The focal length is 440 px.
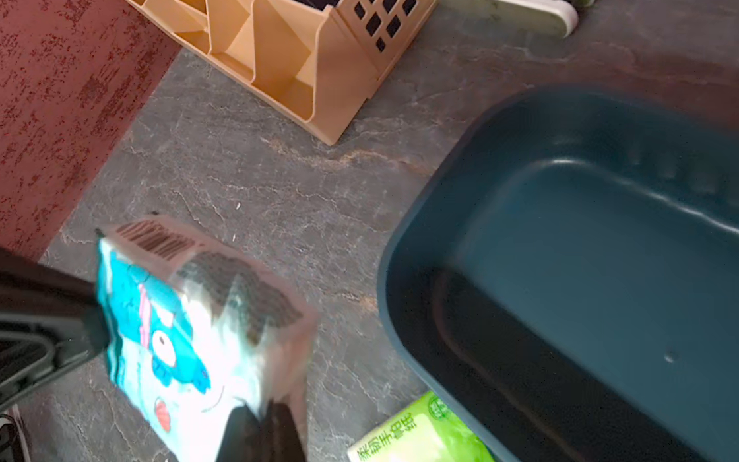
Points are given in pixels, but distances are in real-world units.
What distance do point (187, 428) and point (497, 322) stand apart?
222 mm

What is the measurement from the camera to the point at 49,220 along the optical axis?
0.558 metres

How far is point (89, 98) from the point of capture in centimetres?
51.5

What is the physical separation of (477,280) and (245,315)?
0.232 metres

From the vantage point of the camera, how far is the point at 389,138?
0.364 metres

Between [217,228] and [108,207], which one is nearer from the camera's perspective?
[217,228]

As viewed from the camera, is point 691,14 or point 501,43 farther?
point 501,43

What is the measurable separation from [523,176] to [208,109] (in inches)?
12.64

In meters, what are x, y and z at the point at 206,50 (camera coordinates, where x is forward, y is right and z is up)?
(0.432, -0.171, 0.178)

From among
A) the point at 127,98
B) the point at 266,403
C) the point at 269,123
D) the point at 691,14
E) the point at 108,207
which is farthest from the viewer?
the point at 127,98

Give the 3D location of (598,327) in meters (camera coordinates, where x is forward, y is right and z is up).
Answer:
(0.282, 0.116, -0.045)

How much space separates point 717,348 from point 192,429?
25.4 cm

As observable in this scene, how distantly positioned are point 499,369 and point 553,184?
109 mm

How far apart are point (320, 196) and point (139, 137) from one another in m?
0.281

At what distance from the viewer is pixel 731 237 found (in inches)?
10.75

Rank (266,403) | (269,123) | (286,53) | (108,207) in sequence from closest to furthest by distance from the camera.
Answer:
1. (266,403)
2. (286,53)
3. (269,123)
4. (108,207)

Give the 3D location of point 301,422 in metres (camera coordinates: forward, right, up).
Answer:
(0.100, -0.015, -0.038)

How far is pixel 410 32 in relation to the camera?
0.374 metres

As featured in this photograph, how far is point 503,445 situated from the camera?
8.90 inches

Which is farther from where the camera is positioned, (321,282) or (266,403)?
(321,282)

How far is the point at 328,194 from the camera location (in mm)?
371

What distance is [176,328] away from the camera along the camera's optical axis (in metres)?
0.104

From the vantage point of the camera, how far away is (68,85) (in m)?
0.485
